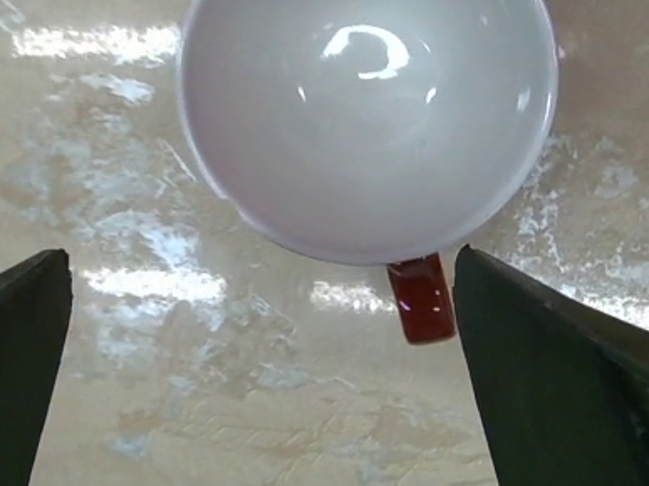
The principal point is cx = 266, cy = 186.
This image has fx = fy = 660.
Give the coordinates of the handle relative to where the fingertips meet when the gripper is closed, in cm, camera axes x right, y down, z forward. (4.9, 1.3, 5.7)
